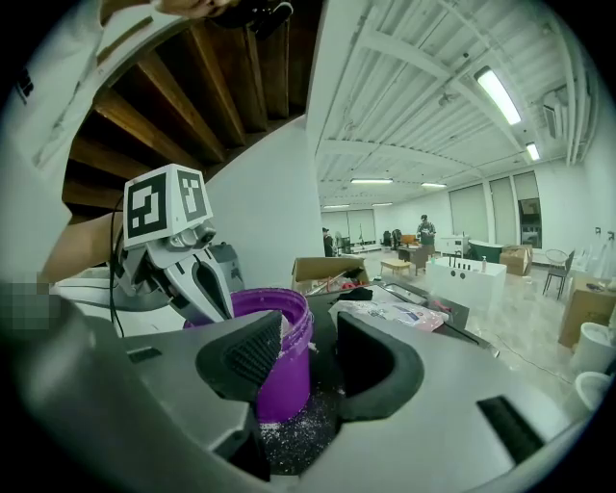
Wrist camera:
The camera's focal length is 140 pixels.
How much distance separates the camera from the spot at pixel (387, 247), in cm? 483.3 cm from the camera.
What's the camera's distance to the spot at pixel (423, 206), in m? 4.156 m from the camera.
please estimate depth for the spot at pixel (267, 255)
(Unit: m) That's 1.491 m.
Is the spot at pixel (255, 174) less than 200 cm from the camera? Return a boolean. true
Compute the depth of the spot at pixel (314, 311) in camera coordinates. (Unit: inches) Roughly 18.3 in.
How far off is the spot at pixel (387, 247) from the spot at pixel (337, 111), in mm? Just about 4557 mm.
